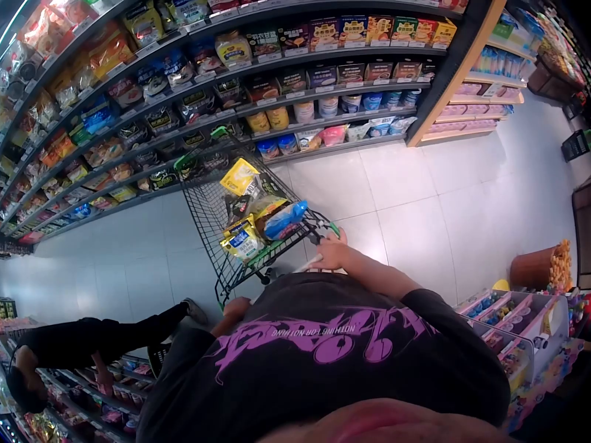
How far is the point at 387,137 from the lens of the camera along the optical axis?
167.1 cm

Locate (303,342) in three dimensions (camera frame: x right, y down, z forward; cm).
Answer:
(1.5, 16.6, 28.2)

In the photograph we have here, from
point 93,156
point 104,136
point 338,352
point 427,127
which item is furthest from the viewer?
point 427,127

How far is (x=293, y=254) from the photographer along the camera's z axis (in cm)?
170.3

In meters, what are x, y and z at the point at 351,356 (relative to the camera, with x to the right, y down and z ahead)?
(0.072, 0.165, 0.239)

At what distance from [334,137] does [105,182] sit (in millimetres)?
1915

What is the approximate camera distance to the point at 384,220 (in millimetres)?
1685

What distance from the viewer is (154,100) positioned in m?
0.810

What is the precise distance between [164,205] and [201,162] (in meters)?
0.534

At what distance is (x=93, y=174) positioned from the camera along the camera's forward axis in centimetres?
120.8

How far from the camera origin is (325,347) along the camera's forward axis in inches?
10.40

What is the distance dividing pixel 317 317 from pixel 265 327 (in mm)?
81

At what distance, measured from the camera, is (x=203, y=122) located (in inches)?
43.11

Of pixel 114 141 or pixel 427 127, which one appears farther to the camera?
pixel 427 127

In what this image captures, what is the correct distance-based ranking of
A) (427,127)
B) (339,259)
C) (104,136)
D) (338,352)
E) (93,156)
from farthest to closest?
(427,127) > (93,156) > (104,136) > (339,259) > (338,352)

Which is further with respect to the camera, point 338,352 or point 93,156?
point 93,156

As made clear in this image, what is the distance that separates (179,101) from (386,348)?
50.70 inches

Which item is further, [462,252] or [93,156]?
[462,252]

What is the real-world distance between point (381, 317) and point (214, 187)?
1.294m

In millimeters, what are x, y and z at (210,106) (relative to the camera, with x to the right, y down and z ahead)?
(-444, -612, 1046)

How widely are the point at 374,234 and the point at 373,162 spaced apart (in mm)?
570

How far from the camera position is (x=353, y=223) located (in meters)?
1.726

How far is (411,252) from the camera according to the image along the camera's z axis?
1670 mm
